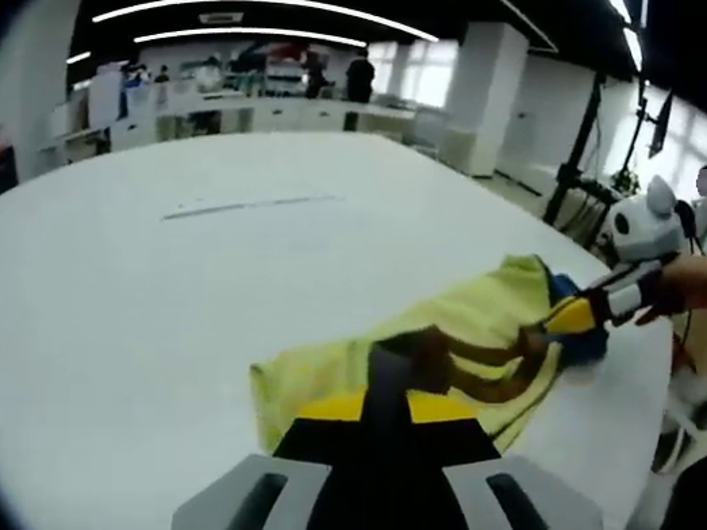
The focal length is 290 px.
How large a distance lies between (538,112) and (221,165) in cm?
501.5

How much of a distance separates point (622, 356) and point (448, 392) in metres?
0.28

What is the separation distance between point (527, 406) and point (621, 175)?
1755mm

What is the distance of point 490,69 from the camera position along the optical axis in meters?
3.09

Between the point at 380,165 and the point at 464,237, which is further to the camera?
the point at 380,165

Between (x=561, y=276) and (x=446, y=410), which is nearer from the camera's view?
(x=446, y=410)

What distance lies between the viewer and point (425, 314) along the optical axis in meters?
0.25

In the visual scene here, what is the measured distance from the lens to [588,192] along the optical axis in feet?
1.77

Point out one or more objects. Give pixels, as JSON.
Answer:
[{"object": "broad white worktop", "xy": [102, 317]}]

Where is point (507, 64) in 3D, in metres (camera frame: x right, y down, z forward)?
(2.186, -3.024, 3.029)

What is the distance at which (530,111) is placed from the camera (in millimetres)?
3639

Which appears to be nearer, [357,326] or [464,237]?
[357,326]

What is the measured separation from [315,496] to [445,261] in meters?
0.33

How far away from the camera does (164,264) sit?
26.6 centimetres

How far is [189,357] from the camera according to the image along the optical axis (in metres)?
0.19

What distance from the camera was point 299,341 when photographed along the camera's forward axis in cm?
21.8

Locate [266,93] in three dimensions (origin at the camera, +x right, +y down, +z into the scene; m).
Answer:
(-1.750, -3.272, 4.666)

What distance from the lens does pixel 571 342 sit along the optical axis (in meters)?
0.21
